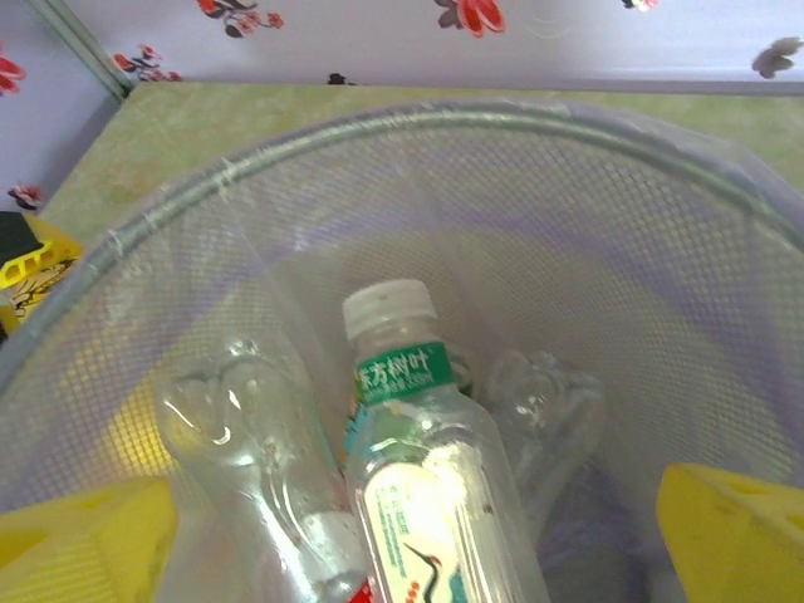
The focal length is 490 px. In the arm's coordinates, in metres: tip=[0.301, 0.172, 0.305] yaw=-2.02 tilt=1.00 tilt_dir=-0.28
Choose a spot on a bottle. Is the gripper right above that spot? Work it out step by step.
Bottle: pixel (431, 486)
Going straight down, the gripper lands at: (482, 540)
Gap right in the picture ≈ -0.015 m
Gap up in the picture ≈ 0.018 m
Picture right, in the arm's axes = (cos(yaw), sin(yaw)) = (cos(-2.02), sin(-2.02)) = (-0.434, -0.901)
Picture up, in the arm's axes = (-sin(yaw), cos(yaw)) = (0.901, -0.434)
Move = gap right × picture right + gap up × picture up = -0.015 × (-0.434, -0.901) + 0.018 × (0.901, -0.434) = (0.023, 0.006) m
New position = tip + move = (0.301, 0.172) + (0.023, 0.006) = (0.324, 0.178) m
Length of the move = √(0.023² + 0.006²) = 0.024 m
Lined up (within 0.02 m)? 0.024 ≥ 0.02, so no
